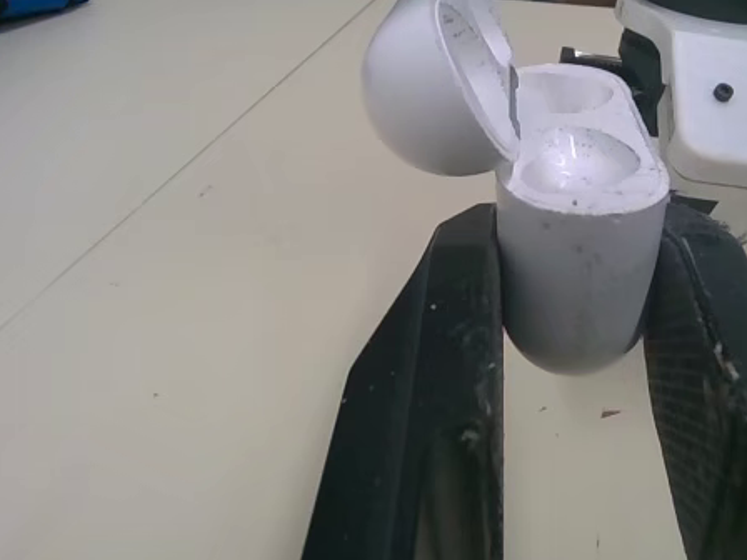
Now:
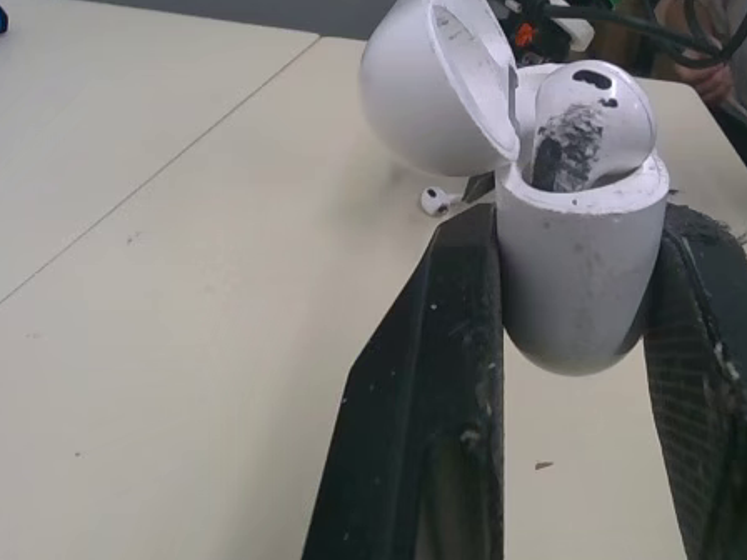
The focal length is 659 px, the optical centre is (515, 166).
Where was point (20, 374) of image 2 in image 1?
[100, 322]
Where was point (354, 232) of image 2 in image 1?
[415, 183]
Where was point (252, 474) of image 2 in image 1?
[314, 420]
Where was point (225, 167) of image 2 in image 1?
[290, 122]
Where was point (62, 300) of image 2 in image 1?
[137, 253]
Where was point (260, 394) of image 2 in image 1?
[322, 343]
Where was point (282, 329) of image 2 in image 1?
[344, 279]
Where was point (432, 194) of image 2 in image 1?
hidden
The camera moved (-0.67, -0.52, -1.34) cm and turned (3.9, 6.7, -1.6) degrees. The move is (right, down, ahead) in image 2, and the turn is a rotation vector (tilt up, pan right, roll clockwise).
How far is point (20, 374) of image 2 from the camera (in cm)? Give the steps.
Match in image 1: (100, 322)
Lens distortion: too large to triangulate
Depth by eye ≈ 23.3 cm
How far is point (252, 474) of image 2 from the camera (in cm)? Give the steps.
Match in image 1: (314, 420)
Lens distortion: small
Corrected for the turn = (314, 420) rotated by (-3.9, -6.7, 1.6) degrees = (210, 479)
Shift in x = 210 − 252 = -42 px
Pixels from centre = 210 − 515 = -305 px
Depth = (focal length × move right − pixels from centre × move ahead) / shift = (659 × (-0.67) − (-305) × (-1.34)) / (-42) = (-441.53 − 408.7) / (-42) = -850.23 / (-42) = 20.2 cm
